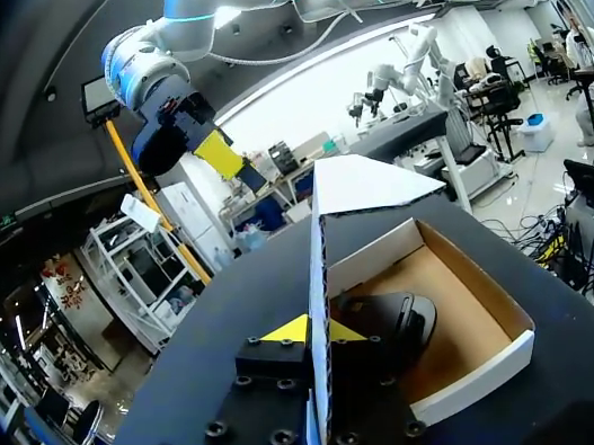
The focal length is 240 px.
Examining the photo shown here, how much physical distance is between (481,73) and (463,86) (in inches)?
115.15

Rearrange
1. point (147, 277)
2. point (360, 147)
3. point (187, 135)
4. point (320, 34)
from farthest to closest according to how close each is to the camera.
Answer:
point (320, 34) > point (147, 277) > point (360, 147) > point (187, 135)

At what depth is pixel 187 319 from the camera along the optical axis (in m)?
0.559

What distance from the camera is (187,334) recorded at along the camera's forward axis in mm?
463

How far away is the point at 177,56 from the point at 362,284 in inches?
17.84

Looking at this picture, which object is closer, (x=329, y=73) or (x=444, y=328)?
(x=444, y=328)

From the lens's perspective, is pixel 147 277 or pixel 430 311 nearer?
pixel 430 311

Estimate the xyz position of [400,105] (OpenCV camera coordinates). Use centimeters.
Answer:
(174.7, -205.4, 348.1)

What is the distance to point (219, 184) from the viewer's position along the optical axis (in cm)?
513.1

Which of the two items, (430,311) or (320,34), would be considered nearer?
(430,311)

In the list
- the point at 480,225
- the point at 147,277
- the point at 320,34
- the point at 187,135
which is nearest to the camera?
the point at 187,135

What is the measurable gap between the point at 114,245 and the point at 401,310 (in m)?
3.414

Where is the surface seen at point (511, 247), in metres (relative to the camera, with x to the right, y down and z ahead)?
(0.199, 0.021, 0.155)

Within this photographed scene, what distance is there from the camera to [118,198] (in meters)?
3.880

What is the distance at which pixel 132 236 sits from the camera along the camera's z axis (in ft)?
9.084

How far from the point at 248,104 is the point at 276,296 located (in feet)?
16.351

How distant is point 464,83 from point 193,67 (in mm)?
3926

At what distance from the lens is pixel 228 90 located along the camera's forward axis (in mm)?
4144

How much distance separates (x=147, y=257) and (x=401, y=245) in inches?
135.90

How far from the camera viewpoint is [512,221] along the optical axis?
1.022 metres

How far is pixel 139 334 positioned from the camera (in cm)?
249.5

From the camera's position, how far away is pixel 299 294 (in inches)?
13.45

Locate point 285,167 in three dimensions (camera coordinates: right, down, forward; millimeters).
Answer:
(-221, -1048, 4440)
